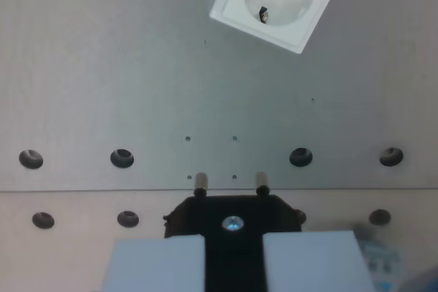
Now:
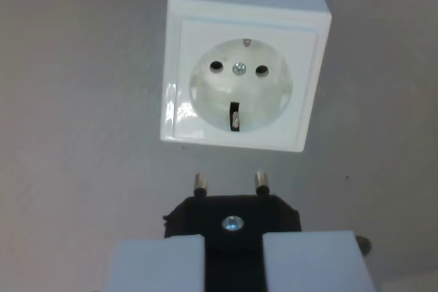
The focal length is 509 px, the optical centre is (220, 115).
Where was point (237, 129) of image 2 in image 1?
[264, 22]
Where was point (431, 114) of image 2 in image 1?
[383, 67]
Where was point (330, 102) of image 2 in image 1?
[319, 37]
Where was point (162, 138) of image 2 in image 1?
[211, 14]
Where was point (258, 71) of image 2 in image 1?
out of view
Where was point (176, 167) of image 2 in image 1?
[194, 55]
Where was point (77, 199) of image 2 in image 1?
[112, 59]
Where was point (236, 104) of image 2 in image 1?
[265, 9]
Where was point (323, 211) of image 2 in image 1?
[287, 122]
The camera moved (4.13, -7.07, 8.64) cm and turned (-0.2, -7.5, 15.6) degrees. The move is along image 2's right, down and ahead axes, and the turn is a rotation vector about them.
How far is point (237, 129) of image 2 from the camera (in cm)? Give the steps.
Match in image 1: (264, 22)
Lens distortion: small
Corrected for the turn = (264, 22) rotated by (0.2, 7.5, -15.6) degrees = (304, 1)
Parallax in y = 1 - 129 = -128 px
Pixels from centre = 1 - 115 = -114 px
Depth = (focal length × move down - pixels from centre × move ahead) / parallax = (509 × (-7.07) - (-114) × 8.64) / (-128) = (-3598.63 - (-984.96)) / (-128) = -2613.67 / (-128) = 20.4 cm
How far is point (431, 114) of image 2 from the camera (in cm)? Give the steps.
Match in image 1: (383, 67)
Lens distortion: small
Corrected for the turn = (383, 67) rotated by (0.2, 7.5, -15.6) degrees = (439, 9)
Parallax in y = 9 - 114 = -105 px
Pixels from centre = 9 - 115 = -106 px
Depth = (focal length × move down - pixels from centre × move ahead) / parallax = (509 × (-7.07) - (-106) × 8.64) / (-105) = (-3598.63 - (-915.84)) / (-105) = -2682.79 / (-105) = 25.6 cm
